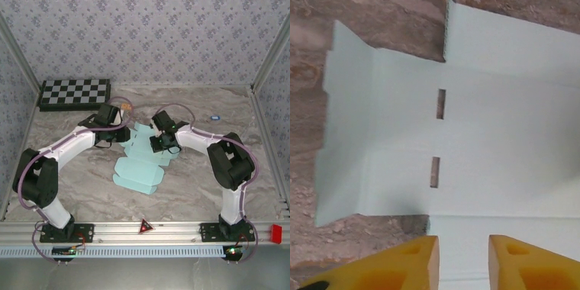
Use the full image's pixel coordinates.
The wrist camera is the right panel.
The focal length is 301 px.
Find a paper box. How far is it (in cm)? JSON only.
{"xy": [516, 125], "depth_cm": 22.1}
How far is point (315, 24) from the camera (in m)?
0.18
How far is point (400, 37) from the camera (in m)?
0.20
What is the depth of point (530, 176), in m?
0.22
